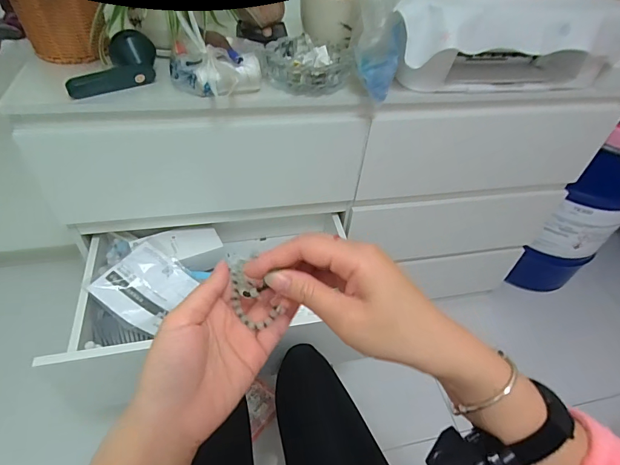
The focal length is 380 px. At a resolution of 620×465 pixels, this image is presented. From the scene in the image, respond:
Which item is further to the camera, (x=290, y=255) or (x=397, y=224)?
(x=397, y=224)

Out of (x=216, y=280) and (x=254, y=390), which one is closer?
(x=216, y=280)

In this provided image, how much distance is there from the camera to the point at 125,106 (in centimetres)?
63.9

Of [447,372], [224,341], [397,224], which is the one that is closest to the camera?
[447,372]

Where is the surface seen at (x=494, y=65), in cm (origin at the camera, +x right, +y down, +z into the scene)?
(39.7, -36.1, 81.8)

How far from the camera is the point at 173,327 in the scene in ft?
0.824

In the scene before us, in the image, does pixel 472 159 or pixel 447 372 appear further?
pixel 472 159

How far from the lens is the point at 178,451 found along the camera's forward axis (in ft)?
0.779

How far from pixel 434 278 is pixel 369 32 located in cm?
104.8

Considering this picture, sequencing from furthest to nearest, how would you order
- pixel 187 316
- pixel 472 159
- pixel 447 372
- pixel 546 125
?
1. pixel 472 159
2. pixel 546 125
3. pixel 187 316
4. pixel 447 372

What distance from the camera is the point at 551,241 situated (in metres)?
1.200

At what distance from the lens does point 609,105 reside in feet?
2.761

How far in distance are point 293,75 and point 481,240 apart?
962mm

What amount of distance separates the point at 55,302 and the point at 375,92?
1.420 metres

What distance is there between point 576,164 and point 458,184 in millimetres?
318

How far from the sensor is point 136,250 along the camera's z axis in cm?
79.3

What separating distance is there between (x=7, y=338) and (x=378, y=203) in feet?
4.540

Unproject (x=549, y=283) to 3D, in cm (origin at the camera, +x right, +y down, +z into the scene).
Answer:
(83.7, 17.9, 132.7)

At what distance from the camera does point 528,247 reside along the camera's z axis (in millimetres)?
1263

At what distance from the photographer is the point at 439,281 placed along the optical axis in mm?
1463

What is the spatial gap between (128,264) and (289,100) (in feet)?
1.482

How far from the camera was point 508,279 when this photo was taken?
1.336 metres

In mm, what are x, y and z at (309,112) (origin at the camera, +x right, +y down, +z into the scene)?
(-1, -233, 738)
